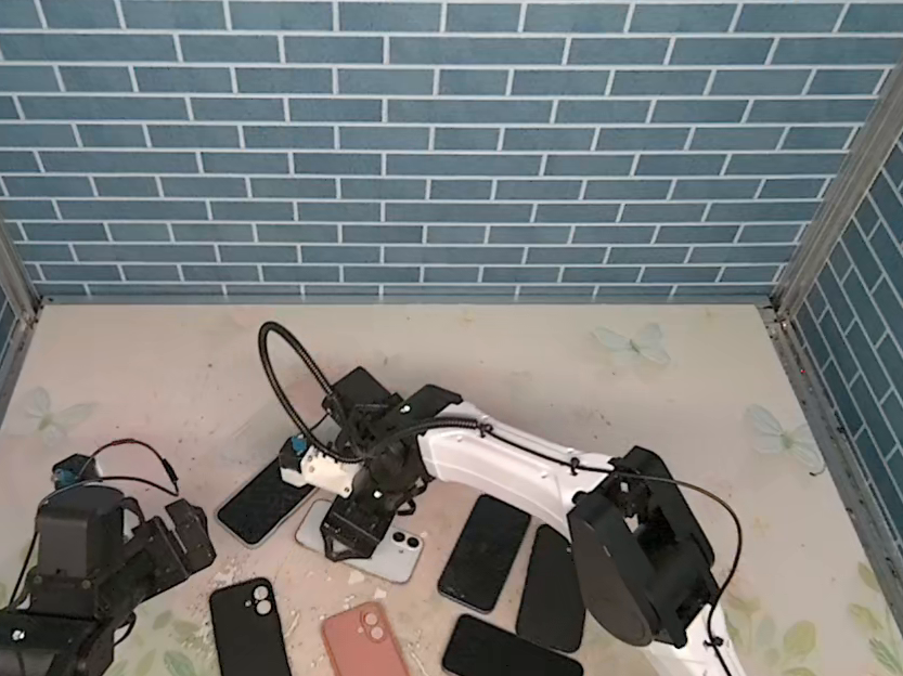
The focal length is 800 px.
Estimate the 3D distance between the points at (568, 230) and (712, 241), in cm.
21.7
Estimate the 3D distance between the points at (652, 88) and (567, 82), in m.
0.11
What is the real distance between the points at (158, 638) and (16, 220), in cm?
64.0
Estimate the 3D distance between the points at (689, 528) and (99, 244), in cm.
92.4
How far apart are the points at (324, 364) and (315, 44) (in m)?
0.43
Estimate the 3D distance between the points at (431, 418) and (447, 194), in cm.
48.0
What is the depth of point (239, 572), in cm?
95.1
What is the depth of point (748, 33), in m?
0.94
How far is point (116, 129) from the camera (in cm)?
103.9
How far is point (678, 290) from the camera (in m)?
1.27
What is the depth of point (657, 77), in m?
0.98
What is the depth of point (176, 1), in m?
0.91
